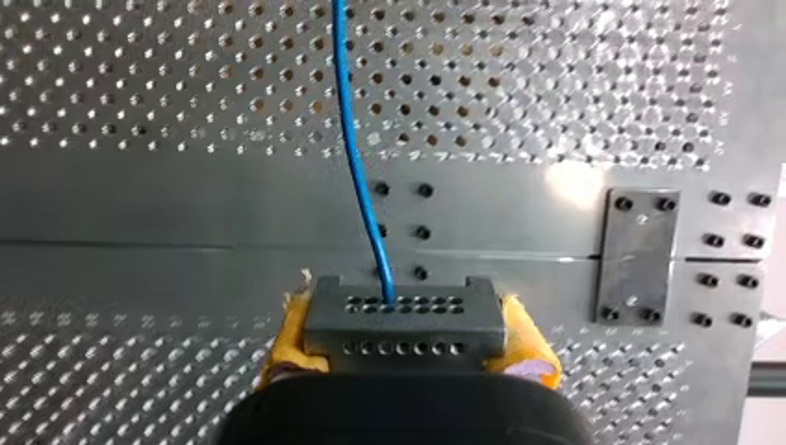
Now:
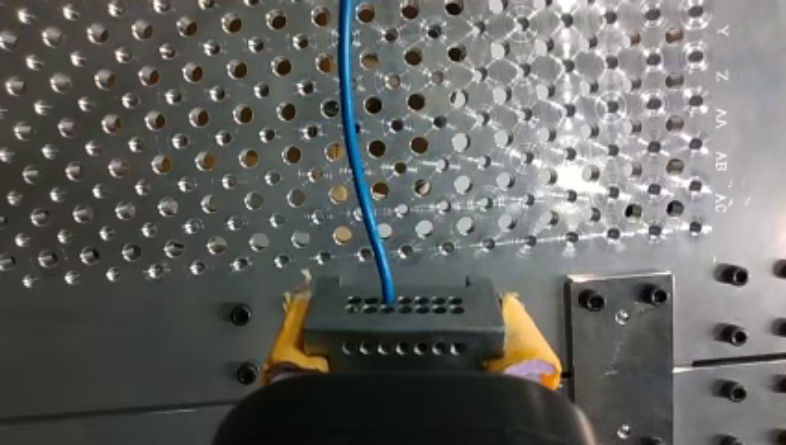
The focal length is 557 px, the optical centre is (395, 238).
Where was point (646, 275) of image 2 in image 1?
[663, 191]
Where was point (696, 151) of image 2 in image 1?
[707, 109]
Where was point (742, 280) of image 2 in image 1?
[725, 203]
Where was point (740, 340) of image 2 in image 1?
[719, 245]
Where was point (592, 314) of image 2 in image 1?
[622, 214]
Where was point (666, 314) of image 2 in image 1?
[673, 220]
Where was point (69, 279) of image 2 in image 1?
[267, 148]
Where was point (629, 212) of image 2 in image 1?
[657, 147]
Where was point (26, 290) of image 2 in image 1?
[236, 152]
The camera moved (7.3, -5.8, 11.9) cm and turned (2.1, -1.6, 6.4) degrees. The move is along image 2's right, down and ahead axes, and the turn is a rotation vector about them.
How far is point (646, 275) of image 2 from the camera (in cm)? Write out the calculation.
In image 1: (663, 191)
Lens distortion: small
Without the rotation = (663, 191) rotated by (-2.1, 1.6, -6.4) degrees = (676, 180)
Shift in y = 180 - 275 = -95 px
Pixels from centre = 180 - 238 = -58 px
Depth = (focal length * move down - pixels from centre * move ahead) / shift = (557 * (-5.8) - (-58) * 11.9) / (-95) = (-3230.6 - (-690.2)) / (-95) = -2540.4 / (-95) = 26.7 cm
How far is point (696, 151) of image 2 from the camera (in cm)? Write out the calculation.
In image 1: (707, 109)
Lens distortion: small
Without the rotation = (707, 109) rotated by (-2.1, 1.6, -6.4) degrees = (709, 93)
Shift in y = 93 - 151 = -58 px
Pixels from centre = 93 - 238 = -145 px
Depth = (focal length * move down - pixels from centre * move ahead) / shift = (557 * (-5.8) - (-145) * 11.9) / (-58) = (-3230.6 - (-1725.5)) / (-58) = -1505.1 / (-58) = 25.9 cm
